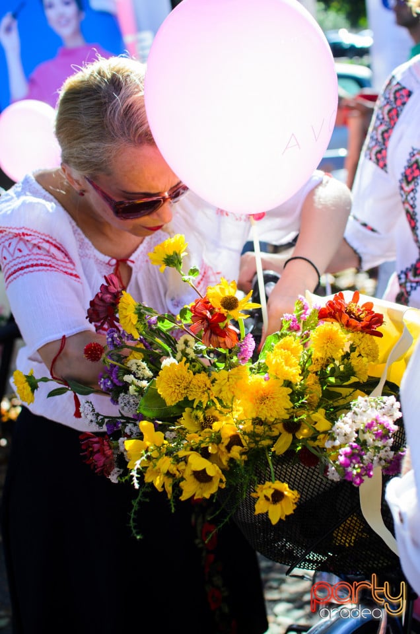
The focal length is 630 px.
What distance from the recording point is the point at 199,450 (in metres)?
1.00

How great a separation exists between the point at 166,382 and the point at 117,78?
0.75 metres

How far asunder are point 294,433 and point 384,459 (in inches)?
5.8

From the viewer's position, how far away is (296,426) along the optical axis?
100 centimetres

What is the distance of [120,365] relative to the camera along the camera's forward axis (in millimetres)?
1110

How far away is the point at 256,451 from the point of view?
100 centimetres

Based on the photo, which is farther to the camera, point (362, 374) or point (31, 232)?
point (31, 232)

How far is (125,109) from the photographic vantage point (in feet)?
4.45

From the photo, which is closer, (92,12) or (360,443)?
(360,443)

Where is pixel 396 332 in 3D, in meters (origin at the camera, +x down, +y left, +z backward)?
(0.03, -0.33, -1.10)

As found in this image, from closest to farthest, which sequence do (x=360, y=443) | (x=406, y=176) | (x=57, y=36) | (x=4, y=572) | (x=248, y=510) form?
(x=360, y=443) → (x=248, y=510) → (x=406, y=176) → (x=4, y=572) → (x=57, y=36)

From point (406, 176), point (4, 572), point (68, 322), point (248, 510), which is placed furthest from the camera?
point (4, 572)

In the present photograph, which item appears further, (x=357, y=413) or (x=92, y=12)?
(x=92, y=12)

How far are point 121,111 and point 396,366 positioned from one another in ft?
2.58

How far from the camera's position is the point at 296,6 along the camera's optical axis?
1142 millimetres

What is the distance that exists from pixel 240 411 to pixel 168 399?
0.12 meters

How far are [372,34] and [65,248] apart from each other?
466 cm

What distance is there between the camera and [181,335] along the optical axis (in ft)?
4.82

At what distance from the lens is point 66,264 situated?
4.65 ft

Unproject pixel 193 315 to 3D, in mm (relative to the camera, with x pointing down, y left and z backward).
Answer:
(-3, 28, -1033)

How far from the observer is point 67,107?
142cm

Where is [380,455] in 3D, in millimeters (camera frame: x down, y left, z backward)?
(204, -251, -924)

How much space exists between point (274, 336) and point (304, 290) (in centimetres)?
44
